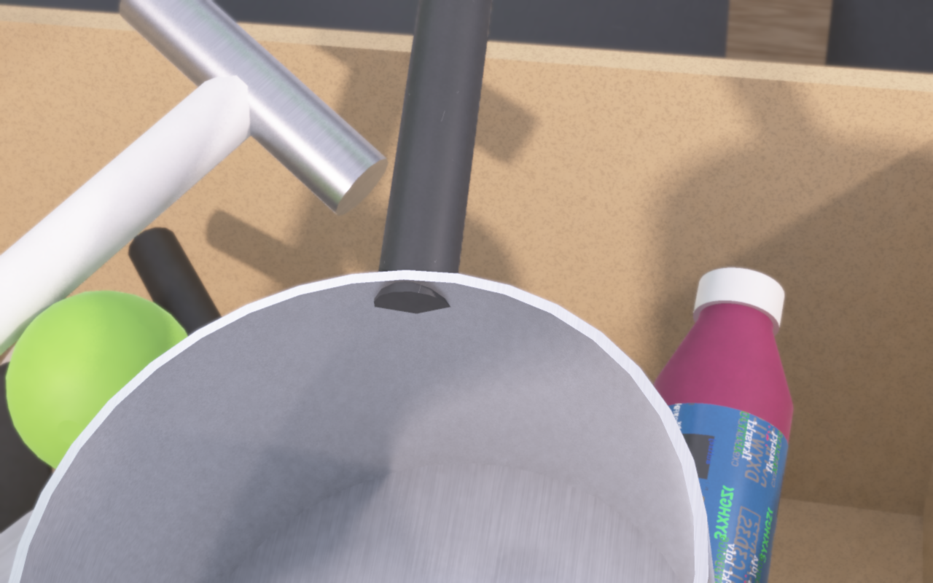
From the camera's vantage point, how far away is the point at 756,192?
628 millimetres

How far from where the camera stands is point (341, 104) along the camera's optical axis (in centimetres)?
64.9

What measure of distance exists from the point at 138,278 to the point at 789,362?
0.991 ft

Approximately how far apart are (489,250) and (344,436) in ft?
0.735

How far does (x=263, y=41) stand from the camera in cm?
64.0

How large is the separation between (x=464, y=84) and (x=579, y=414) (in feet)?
0.323

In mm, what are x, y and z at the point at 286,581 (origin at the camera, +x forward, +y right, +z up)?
(469, -54, -88)

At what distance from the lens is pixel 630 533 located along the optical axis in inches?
17.92

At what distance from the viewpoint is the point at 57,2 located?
2.709 m

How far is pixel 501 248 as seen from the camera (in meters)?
0.674

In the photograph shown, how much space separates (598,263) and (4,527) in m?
0.272

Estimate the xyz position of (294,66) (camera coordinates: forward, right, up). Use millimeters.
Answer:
(643, -71, 93)

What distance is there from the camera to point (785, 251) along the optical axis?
0.642 m

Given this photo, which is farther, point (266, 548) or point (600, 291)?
point (600, 291)

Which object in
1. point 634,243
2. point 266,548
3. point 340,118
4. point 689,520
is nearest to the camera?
point 689,520

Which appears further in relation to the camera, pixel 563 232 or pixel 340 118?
pixel 563 232

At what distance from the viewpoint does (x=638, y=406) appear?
1.267 feet

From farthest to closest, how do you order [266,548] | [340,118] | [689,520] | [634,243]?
[634,243] > [340,118] > [266,548] > [689,520]

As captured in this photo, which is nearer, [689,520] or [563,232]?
[689,520]

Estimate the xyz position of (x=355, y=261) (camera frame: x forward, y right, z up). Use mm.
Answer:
(696, -50, 14)

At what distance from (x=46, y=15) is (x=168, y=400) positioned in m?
0.303

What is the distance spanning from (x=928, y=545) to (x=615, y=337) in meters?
0.161

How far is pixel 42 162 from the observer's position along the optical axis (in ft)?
2.310
